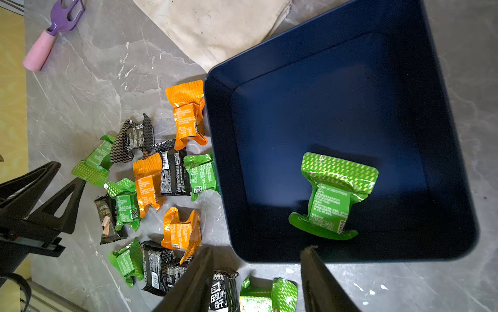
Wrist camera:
Question: Which one, up or down in the camera frame, makes the tool point straight at the orange packet located at x=185, y=94?
Answer: Move the hand up.

Question: In the gripper frame, what is the left/right and up/down move toward the navy storage box located at x=338, y=89?
Answer: Shift 9.2 cm to the right and 6.4 cm up.

Question: tcp to the navy storage box located at x=338, y=89 along the approach axis, how far
Answer: Roughly 14.0 cm ahead of the tips.

Question: How far must I translate sideways so my jaws align with the green packet located at x=343, y=180?
Answer: Estimate: 9.2 cm to the right.

Question: Sideways distance, fingertips to the orange packet located at x=185, y=94?
Answer: 9.6 cm to the left, more or less.

Question: distance camera the green packet located at x=343, y=180
Answer: Looks like 17.9 cm.

Question: Ignoring left-right and up-down, how far ahead of the fingers along the gripper's pointing direction is the orange packet located at x=185, y=94?
Answer: Around 19.4 cm to go.

